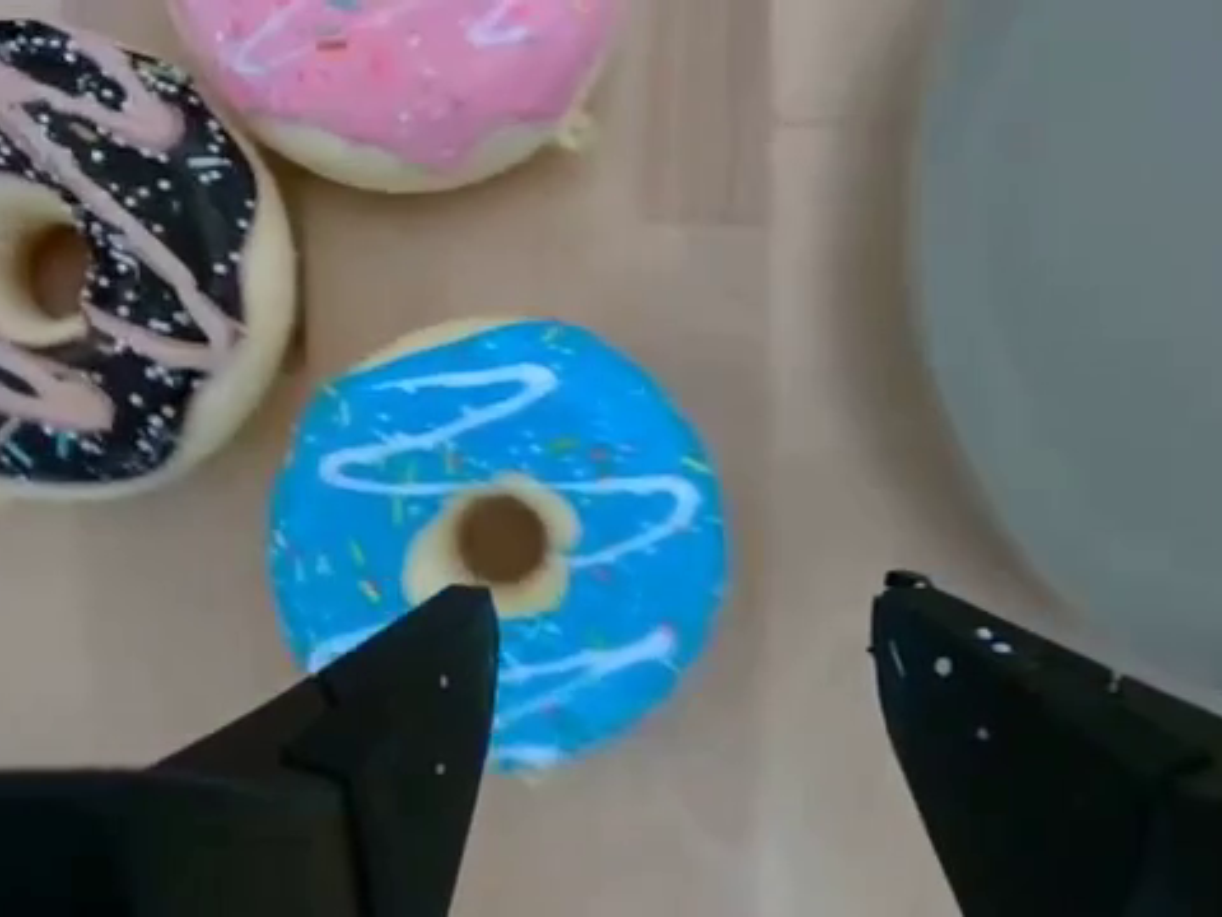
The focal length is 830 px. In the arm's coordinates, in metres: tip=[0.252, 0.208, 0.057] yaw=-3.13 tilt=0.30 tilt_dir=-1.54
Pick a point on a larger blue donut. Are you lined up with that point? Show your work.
Larger blue donut: at (500, 536)
Spot straight below the gripper: (667, 562)
Offset right in the image ≈ -0.028 m
Offset up in the image ≈ 0.004 m
Image right, in the arm's axes = (cos(yaw), sin(yaw)) = (cos(-3.13), sin(-3.13)) = (-1.000, -0.012)
Image up, in the arm's axes = (-sin(yaw), cos(yaw)) = (0.012, -1.000)
Move = offset right · image right + offset up · image up = -0.028 · (-1.000, -0.012) + 0.004 · (0.012, -1.000) = (0.028, -0.004) m
Goal = tip + move = (0.252, 0.208) + (0.028, -0.004) = (0.280, 0.204) m
Length of the move = √(0.028² + (-0.004)²) = 0.028 m
Lined up (within 0.02 m)? 0.028 ≥ 0.02, so no
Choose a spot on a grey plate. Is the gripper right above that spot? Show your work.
Grey plate: at (1190, 332)
Spot straight below the gripper: (667, 562)
Offset right in the image ≈ 0.105 m
Offset up in the image ≈ 0.042 m
Image right, in the arm's axes = (cos(yaw), sin(yaw)) = (cos(-3.13), sin(-3.13)) = (-1.000, -0.012)
Image up, in the arm's axes = (-sin(yaw), cos(yaw)) = (0.012, -1.000)
Move = offset right · image right + offset up · image up = 0.105 · (-1.000, -0.012) + 0.042 · (0.012, -1.000) = (-0.104, -0.043) m
Goal = tip + move = (0.252, 0.208) + (-0.104, -0.043) = (0.148, 0.165) m
Length of the move = √((-0.104)² + (-0.043)²) = 0.113 m
Lined up (within 0.02 m)? 0.113 ≥ 0.02, so no
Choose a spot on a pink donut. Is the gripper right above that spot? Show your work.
Pink donut: at (411, 77)
Spot straight below the gripper: (667, 562)
Offset right in the image ≈ -0.042 m
Offset up in the image ≈ 0.079 m
Image right, in the arm's axes = (cos(yaw), sin(yaw)) = (cos(-3.13), sin(-3.13)) = (-1.000, -0.012)
Image up, in the arm's axes = (-sin(yaw), cos(yaw)) = (0.012, -1.000)
Move = offset right · image right + offset up · image up = -0.042 · (-1.000, -0.012) + 0.079 · (0.012, -1.000) = (0.043, -0.078) m
Goal = tip + move = (0.252, 0.208) + (0.043, -0.078) = (0.295, 0.130) m
Length of the move = √(0.043² + (-0.078)²) = 0.089 m
Lined up (within 0.02 m)? 0.089 ≥ 0.02, so no
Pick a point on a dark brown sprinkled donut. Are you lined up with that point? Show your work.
Dark brown sprinkled donut: at (29, 258)
Spot straight below the gripper: (667, 562)
Offset right in the image ≈ -0.114 m
Offset up in the image ≈ 0.052 m
Image right, in the arm's axes = (cos(yaw), sin(yaw)) = (cos(-3.13), sin(-3.13)) = (-1.000, -0.012)
Image up, in the arm's axes = (-sin(yaw), cos(yaw)) = (0.012, -1.000)
Move = offset right · image right + offset up · image up = -0.114 · (-1.000, -0.012) + 0.052 · (0.012, -1.000) = (0.115, -0.051) m
Goal = tip + move = (0.252, 0.208) + (0.115, -0.051) = (0.367, 0.157) m
Length of the move = √(0.115² + (-0.051)²) = 0.126 m
Lined up (within 0.02 m)? 0.126 ≥ 0.02, so no
